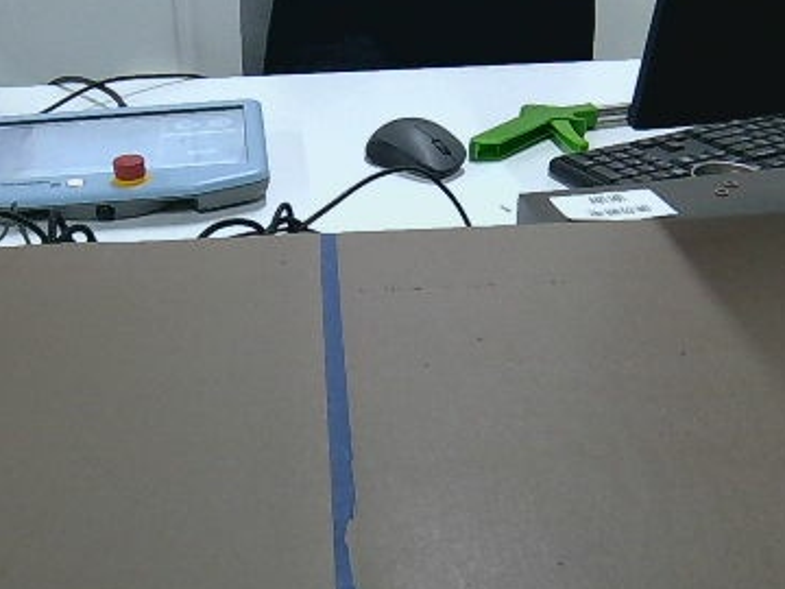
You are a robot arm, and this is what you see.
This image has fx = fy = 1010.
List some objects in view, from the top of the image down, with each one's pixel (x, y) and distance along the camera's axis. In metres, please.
green clamp: [568, 127], 1.020 m
black computer mouse: [421, 145], 0.967 m

